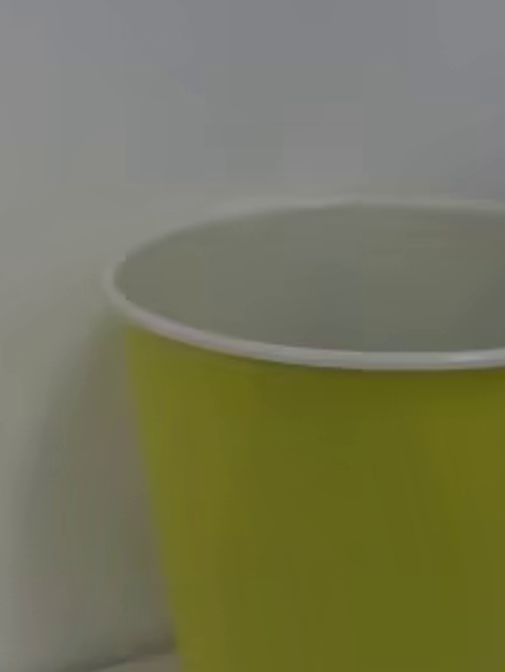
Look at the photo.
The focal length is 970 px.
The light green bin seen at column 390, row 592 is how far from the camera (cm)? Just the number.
31.4
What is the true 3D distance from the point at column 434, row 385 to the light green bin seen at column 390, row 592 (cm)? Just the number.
7.8
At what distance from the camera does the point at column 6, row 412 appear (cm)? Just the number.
43.4
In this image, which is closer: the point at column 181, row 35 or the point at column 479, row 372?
point at column 479, row 372
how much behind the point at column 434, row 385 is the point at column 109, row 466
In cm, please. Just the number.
18.5
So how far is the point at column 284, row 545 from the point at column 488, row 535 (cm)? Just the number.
6.4
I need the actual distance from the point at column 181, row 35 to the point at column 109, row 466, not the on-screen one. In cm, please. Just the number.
19.8
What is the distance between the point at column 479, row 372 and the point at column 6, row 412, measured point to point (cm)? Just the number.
23.6
